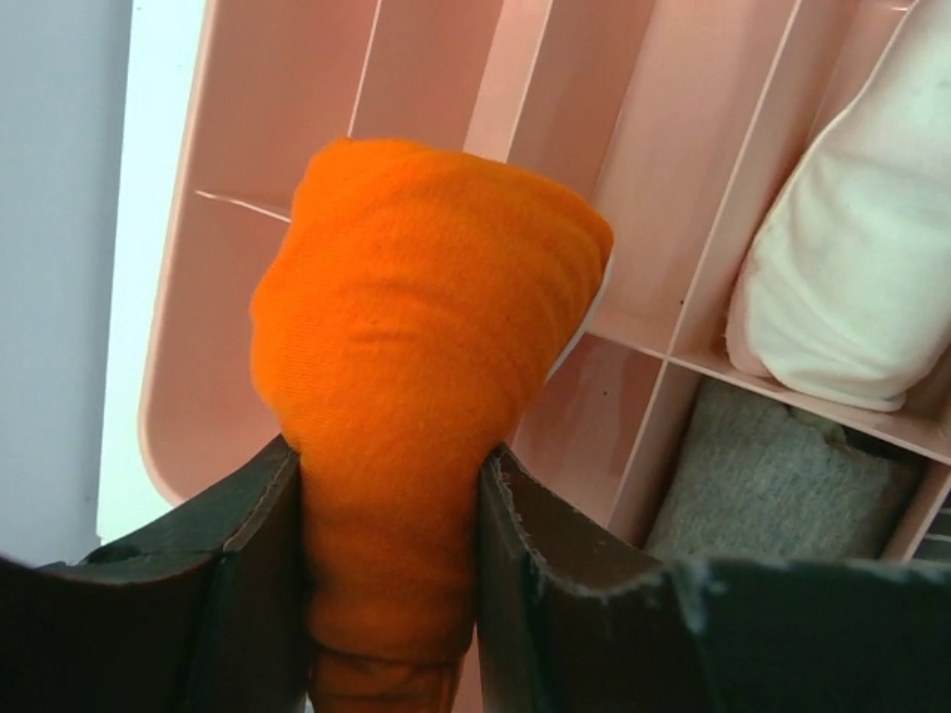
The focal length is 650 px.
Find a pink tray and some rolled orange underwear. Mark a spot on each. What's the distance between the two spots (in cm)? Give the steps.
Pink tray: at (241, 104), depth: about 24.2 cm
Rolled orange underwear: at (427, 320), depth: about 10.8 cm
Gap across the image: about 11.4 cm
Depth gap = 24.2 - 10.8 = 13.4 cm
Distance = sqrt(gap across the image^2 + depth gap^2) = sqrt(11.4^2 + 13.4^2) = 17.6 cm
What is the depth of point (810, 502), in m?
0.15
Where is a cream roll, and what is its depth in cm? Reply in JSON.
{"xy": [889, 223], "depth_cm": 14.4}
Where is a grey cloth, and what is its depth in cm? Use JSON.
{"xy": [774, 483], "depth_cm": 15.7}
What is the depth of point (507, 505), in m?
0.09
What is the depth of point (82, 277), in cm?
42.1
